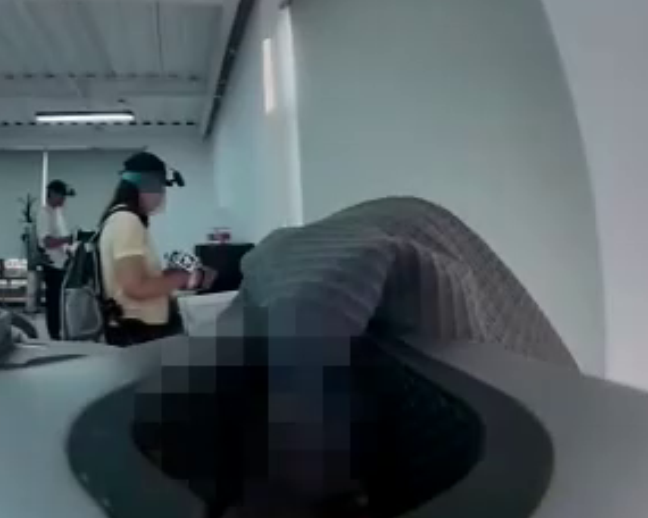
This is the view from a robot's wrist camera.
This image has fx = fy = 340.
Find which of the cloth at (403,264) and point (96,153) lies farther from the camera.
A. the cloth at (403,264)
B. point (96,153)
B.
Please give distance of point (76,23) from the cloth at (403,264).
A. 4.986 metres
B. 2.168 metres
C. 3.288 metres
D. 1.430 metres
C.
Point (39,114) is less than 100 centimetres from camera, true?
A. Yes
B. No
B.
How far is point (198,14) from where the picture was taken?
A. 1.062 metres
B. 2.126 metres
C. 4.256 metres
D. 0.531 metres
B.
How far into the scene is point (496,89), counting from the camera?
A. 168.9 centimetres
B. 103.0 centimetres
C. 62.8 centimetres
C.
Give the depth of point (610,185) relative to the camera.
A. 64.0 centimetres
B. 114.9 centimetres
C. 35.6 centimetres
C.
